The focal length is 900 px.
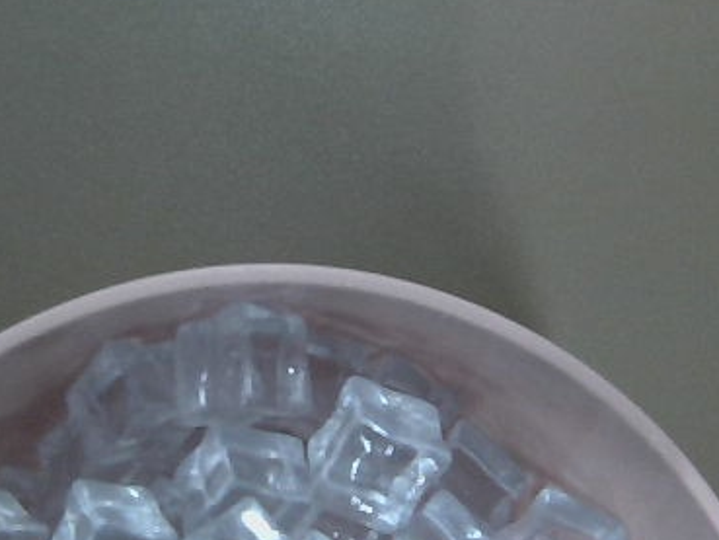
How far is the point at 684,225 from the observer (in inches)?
10.94

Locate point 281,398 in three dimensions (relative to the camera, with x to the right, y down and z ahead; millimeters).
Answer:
(-17, 28, 195)

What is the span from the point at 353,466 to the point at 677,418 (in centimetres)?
12.3

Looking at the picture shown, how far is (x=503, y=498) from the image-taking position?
0.217 metres

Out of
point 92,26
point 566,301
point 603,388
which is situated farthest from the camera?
point 566,301

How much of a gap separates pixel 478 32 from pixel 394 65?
2.7 cm

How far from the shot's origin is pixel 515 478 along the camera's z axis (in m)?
0.221

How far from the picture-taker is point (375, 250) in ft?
0.866

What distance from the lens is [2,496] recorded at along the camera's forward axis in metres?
0.203

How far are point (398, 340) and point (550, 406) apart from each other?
0.034 metres

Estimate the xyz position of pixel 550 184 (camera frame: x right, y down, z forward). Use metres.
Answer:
(0.056, -0.025, 0.272)

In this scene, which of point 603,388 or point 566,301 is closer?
point 603,388

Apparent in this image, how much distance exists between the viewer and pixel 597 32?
10.78 inches

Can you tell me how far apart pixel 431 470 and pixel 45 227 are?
0.422 feet

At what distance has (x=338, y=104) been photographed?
262mm

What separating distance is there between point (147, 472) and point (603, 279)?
0.480ft

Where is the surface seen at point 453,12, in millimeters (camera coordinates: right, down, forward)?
(27, -76, 267)

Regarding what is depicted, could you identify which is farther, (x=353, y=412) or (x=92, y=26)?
(x=92, y=26)

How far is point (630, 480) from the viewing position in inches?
7.48

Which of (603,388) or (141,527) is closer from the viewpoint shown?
(603,388)

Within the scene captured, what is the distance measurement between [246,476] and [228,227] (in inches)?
3.38

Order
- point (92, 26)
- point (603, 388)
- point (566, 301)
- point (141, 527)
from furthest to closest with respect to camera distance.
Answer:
point (566, 301)
point (92, 26)
point (141, 527)
point (603, 388)

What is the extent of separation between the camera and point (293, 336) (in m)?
0.193
